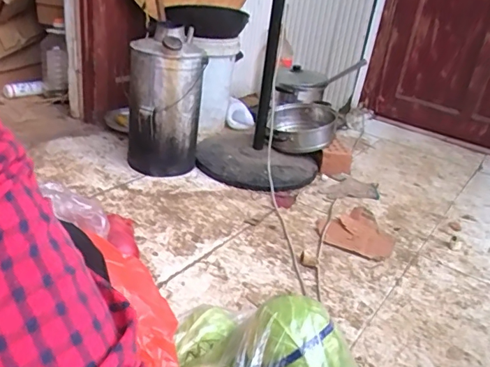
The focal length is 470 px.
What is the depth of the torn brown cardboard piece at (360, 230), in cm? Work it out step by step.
Edge pixels: (316, 221), (393, 249)
Real size ≈ 22.6 cm
Size in pixels = √((393 - 316)² + (249 - 221)²) = 82 px
Distance = focal length · real size / size in pixels = 470 · 22.6 / 82 = 129.5 cm
